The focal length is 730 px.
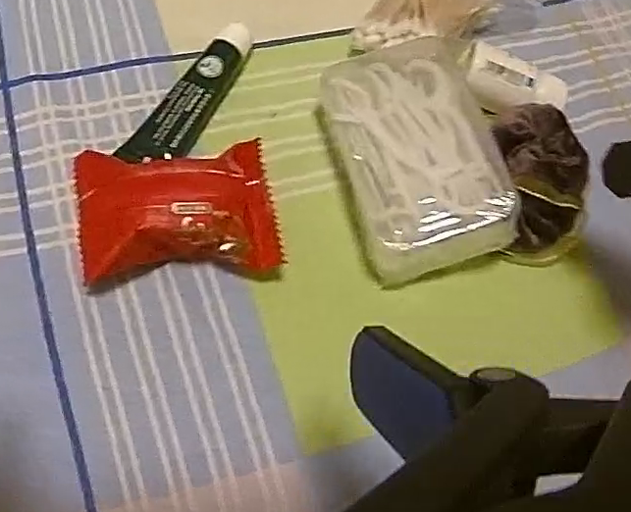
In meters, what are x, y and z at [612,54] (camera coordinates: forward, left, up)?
(0.368, -0.168, 0.102)

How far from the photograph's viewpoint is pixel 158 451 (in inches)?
9.36

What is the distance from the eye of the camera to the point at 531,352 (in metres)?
0.285

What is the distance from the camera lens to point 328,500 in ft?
0.802

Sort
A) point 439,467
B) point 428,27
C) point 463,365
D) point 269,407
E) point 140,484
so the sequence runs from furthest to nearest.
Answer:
point 428,27 > point 463,365 > point 269,407 > point 140,484 > point 439,467

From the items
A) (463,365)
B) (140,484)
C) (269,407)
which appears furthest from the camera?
(463,365)

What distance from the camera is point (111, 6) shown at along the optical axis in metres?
0.305

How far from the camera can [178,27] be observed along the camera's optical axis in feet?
1.013

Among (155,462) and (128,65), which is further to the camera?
(128,65)

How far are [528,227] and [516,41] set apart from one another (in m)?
0.117

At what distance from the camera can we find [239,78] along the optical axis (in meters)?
0.306

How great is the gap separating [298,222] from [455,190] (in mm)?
62

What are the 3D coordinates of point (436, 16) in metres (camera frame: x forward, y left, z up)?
(0.322, -0.059, 0.107)

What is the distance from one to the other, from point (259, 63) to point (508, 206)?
12.5 cm

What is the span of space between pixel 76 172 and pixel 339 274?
4.16 inches

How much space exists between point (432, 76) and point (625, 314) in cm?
13.4

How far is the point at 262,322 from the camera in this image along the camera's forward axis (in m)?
0.265

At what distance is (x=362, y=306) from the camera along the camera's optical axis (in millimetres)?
276

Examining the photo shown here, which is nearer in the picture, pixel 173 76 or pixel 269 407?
pixel 269 407

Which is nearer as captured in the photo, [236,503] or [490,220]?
[236,503]

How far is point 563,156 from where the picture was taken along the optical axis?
0.945ft

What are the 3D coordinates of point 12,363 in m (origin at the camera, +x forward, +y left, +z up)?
(0.237, 0.103, -0.039)

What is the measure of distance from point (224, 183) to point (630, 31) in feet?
0.876
